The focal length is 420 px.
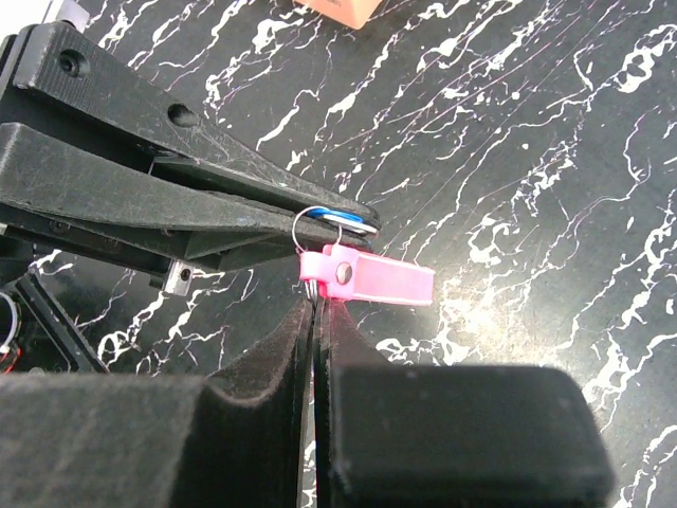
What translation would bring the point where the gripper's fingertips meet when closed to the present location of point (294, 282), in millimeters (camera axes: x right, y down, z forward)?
(-32, 5, 227)

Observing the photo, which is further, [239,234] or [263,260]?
[263,260]

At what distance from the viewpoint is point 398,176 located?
374 millimetres

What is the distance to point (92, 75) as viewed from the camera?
125 millimetres

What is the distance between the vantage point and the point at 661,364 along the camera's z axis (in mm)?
304

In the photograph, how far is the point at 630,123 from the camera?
1.117 ft

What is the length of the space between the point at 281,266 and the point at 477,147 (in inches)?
8.01

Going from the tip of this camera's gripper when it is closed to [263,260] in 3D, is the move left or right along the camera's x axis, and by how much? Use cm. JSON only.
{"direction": "left", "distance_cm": 2.6}

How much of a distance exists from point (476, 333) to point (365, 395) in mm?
318

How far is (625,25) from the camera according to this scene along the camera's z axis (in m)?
0.356

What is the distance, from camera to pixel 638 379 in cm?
30.6

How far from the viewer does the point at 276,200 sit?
6.00 inches

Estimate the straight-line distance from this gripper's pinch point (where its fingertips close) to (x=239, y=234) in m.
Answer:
0.044

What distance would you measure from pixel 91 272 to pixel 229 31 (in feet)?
0.962

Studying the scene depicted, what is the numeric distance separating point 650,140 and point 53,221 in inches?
16.11

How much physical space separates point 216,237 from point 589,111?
33.8cm

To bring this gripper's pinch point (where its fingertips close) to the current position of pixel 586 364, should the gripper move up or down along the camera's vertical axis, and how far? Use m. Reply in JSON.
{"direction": "down", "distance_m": 0.065}

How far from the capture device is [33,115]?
0.409 ft

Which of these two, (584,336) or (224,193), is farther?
(584,336)

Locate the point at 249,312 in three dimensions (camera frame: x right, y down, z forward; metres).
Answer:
(-0.082, 0.050, 0.380)

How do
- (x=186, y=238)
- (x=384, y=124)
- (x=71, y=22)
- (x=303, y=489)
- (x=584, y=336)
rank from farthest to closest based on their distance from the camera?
1. (x=384, y=124)
2. (x=303, y=489)
3. (x=584, y=336)
4. (x=186, y=238)
5. (x=71, y=22)

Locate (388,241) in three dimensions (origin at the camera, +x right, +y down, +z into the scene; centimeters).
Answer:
(4.3, -1.4, 36.5)

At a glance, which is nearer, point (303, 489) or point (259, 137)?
point (303, 489)

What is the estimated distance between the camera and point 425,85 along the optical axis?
15.16 inches

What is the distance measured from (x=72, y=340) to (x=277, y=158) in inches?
10.81

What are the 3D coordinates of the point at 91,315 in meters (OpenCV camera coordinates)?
(-0.249, 0.058, 0.415)

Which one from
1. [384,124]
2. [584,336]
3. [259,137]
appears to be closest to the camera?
[584,336]
